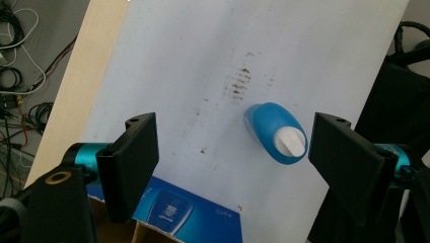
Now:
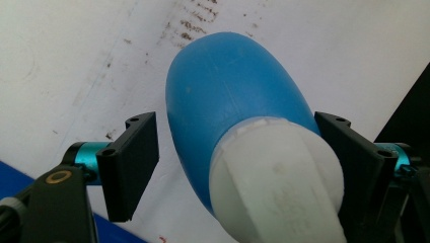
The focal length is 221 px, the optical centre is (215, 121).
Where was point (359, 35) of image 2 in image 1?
[330, 74]
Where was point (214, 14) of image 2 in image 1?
[249, 78]
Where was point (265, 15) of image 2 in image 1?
[276, 73]
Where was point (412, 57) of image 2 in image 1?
[363, 79]
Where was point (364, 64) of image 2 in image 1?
[337, 88]
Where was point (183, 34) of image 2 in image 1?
[234, 91]
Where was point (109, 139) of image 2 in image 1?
[202, 153]
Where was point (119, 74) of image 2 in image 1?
[204, 117]
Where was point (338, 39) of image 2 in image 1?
[318, 78]
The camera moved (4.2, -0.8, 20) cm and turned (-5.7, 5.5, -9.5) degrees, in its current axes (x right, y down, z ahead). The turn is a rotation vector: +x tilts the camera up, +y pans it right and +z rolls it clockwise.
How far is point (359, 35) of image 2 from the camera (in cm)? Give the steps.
In image 1: (330, 74)
Lens distortion: small
With the camera's turn undone = (330, 74) rotated by (5.7, -5.5, 9.5) degrees = (314, 71)
Shift in x = 314 − 359 = -45 px
Pixels from centre = 314 − 215 = 99 px
Depth = (focal length × move right − pixels from centre × move ahead) ÷ shift = (221 × 4.2 − 99 × 20) ÷ (-45) = (928.2 − 1980) ÷ (-45) = -1051.8 ÷ (-45) = 23.4 cm
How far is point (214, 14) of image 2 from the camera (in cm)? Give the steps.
In image 1: (249, 78)
Lens distortion: small
With the camera's turn undone = (249, 78) rotated by (5.7, -5.5, 9.5) degrees = (237, 60)
Shift in y = 60 − 14 = 46 px
Pixels from centre = 60 − 121 = -61 px
Depth = (focal length × move down − pixels from centre × move ahead) ÷ shift = (221 × (-0.8) − (-61) × 20) ÷ 46 = (-176.8 − (-1220)) ÷ 46 = 1043.2 ÷ 46 = 22.7 cm
